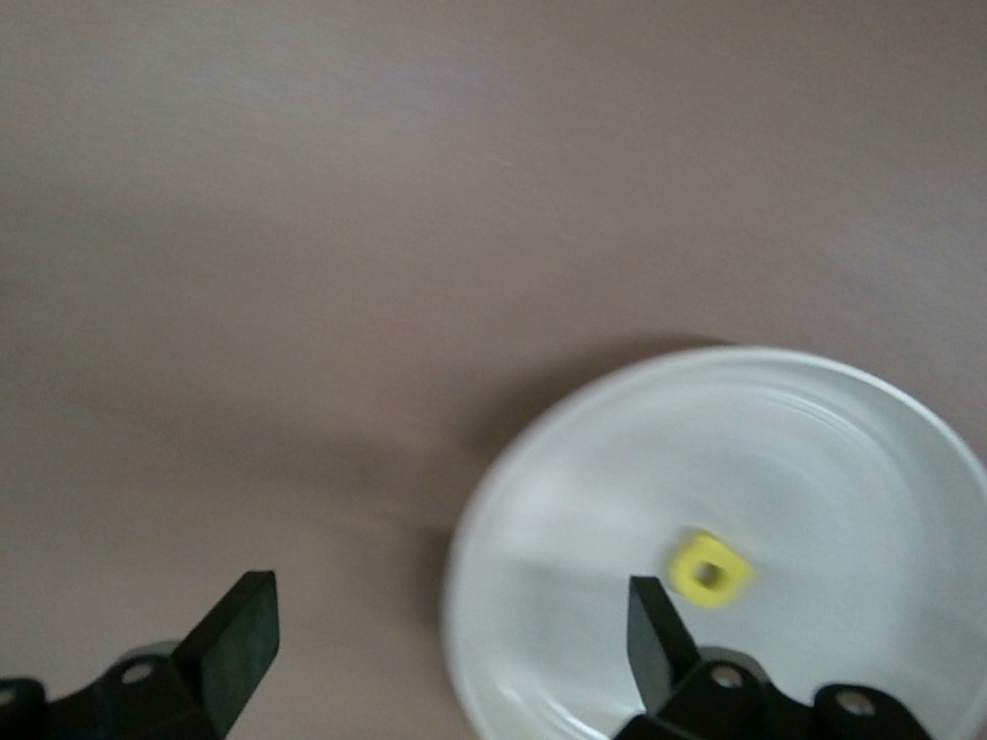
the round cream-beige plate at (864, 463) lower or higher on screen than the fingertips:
higher
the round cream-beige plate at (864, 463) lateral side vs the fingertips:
right
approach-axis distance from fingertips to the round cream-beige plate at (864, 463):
0.052 m
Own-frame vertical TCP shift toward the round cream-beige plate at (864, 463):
up
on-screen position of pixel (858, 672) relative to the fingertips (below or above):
below
